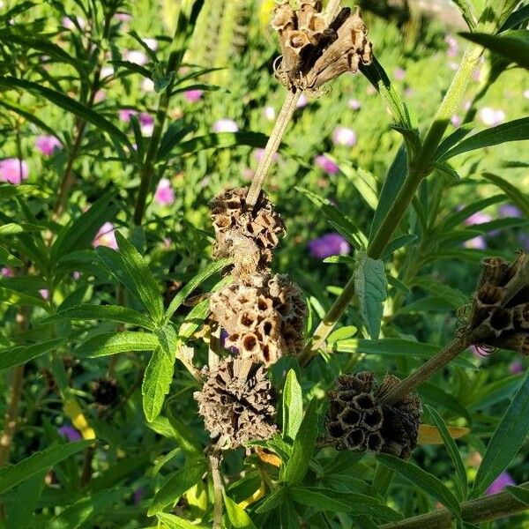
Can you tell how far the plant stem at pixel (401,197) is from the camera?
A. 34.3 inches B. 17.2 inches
B

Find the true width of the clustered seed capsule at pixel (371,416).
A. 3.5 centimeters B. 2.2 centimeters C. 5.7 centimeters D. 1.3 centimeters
A

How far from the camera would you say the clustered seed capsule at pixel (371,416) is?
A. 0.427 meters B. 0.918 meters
A

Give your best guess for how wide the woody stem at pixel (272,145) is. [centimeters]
0.5 centimeters

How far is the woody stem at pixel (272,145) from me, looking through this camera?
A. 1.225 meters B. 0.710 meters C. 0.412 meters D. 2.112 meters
C

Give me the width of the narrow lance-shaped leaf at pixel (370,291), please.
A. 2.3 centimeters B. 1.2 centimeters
B

